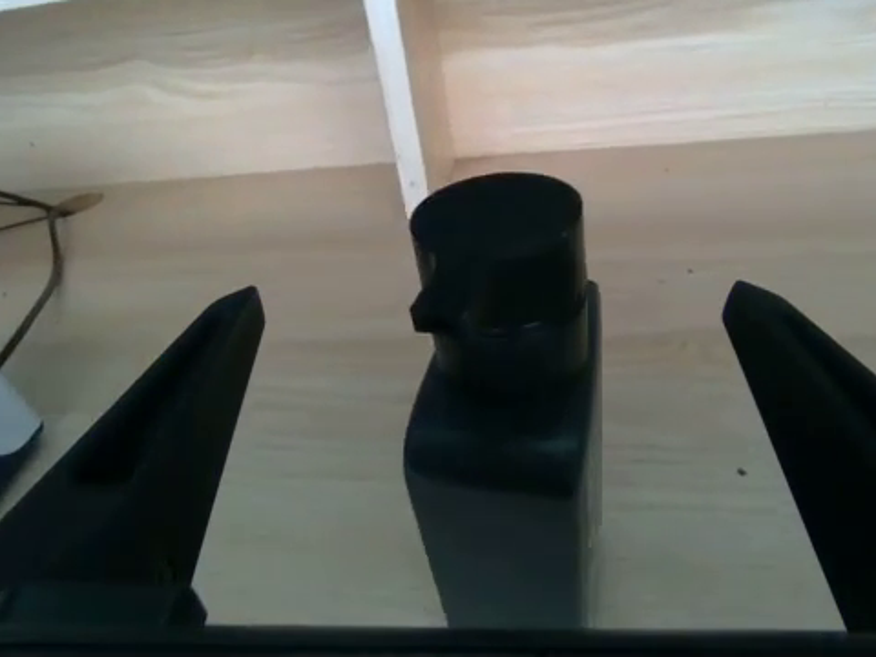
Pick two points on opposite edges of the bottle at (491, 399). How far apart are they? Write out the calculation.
Actual size ~ 3.7 cm
Endpoints: (417, 399), (599, 399)
Size in pixels = 599 - 417 = 182 px
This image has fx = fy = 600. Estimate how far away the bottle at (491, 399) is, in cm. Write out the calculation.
Depth = focal length * actual size / size in pixels = 600 * 3.7 / 182 = 12.2 cm
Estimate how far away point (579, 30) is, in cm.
36.9
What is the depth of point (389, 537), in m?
0.222
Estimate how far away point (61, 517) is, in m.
0.071
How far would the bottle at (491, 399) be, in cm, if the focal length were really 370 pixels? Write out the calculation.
Depth = focal length * actual size / size in pixels = 370 * 3.7 / 182 = 7.5 cm
